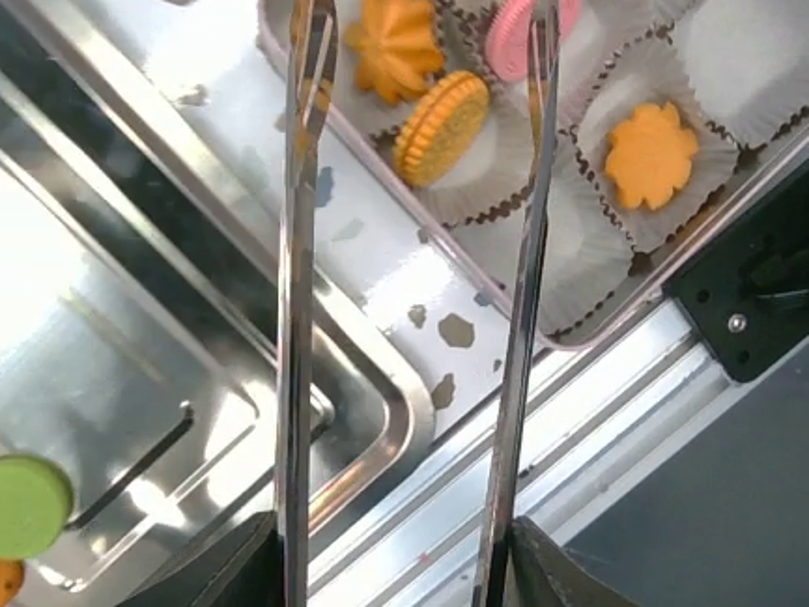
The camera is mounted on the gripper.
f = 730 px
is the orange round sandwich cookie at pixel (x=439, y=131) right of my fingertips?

yes

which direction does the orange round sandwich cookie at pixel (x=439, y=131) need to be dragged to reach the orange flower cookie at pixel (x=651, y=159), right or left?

right

